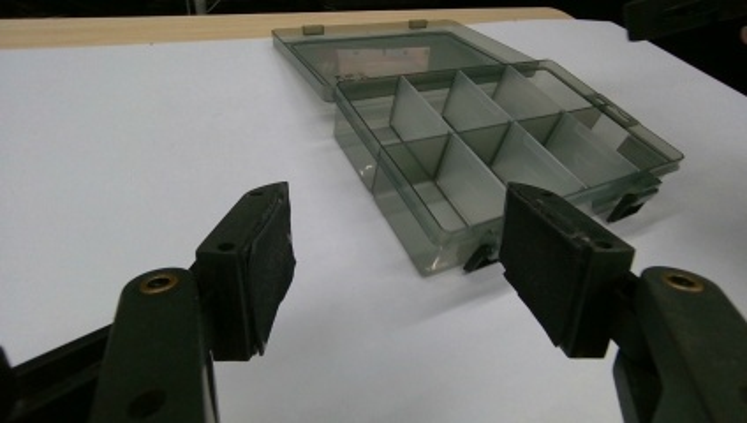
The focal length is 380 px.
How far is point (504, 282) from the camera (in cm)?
21.1
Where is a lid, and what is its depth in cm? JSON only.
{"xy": [339, 53], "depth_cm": 34.0}
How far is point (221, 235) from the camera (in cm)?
7.8
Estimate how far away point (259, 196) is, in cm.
9.6
